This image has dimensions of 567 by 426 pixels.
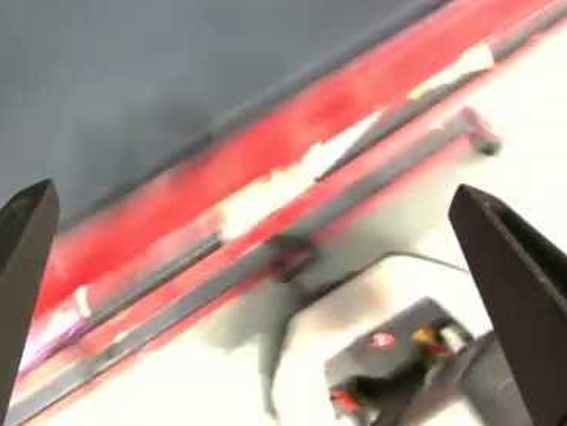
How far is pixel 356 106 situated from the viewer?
28.5 centimetres

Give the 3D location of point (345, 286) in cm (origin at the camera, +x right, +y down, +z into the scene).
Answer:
(11.6, 14.2, 99.3)

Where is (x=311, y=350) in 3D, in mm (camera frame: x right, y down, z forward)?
(51, 260, 970)

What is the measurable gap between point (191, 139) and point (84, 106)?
2.28 inches

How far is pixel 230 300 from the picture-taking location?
43.85 inches

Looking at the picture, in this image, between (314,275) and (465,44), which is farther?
(314,275)

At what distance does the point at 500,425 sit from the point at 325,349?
62.1 cm

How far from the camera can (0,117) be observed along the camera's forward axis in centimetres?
24.5

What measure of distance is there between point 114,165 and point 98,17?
8.3cm

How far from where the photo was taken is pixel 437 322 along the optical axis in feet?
3.367

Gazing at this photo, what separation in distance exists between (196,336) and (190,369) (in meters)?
0.071

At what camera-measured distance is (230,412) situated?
1.098 metres

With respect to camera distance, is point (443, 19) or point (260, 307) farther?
point (260, 307)

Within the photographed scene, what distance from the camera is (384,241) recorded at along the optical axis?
1.214m

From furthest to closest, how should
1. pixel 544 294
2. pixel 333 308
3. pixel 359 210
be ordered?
pixel 359 210 > pixel 333 308 > pixel 544 294

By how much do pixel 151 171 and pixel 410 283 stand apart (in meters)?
0.844

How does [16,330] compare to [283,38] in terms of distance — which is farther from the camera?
[283,38]

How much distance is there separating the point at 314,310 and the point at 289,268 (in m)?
0.170

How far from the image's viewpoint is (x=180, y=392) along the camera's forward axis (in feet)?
3.523

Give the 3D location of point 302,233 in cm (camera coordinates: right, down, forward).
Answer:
(3.9, 4.7, 114.1)

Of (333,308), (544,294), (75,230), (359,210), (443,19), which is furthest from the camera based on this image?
(359,210)

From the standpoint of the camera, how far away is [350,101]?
28.0 centimetres

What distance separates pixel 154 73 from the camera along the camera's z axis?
0.258 m
